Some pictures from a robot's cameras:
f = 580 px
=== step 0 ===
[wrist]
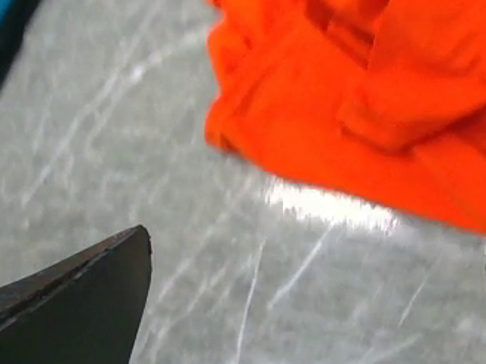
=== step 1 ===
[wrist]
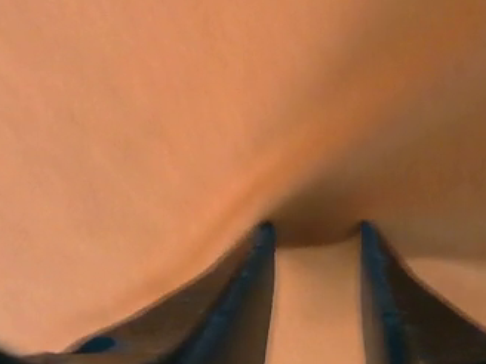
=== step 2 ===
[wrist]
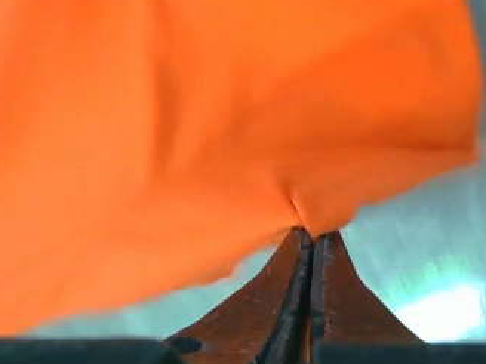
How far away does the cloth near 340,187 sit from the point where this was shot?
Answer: 10.7 inches
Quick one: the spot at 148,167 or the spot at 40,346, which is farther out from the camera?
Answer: the spot at 148,167
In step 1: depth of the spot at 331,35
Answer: 4.9 inches
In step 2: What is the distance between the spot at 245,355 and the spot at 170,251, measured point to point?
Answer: 10.0 inches
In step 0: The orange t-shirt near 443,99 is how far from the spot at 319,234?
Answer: 4.8 inches
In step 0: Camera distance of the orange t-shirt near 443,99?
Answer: 13.3 inches
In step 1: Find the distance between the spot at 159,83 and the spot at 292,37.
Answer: 1.4 inches
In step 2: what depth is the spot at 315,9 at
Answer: 10.2 inches
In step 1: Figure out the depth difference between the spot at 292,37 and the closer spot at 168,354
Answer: 2.1 inches
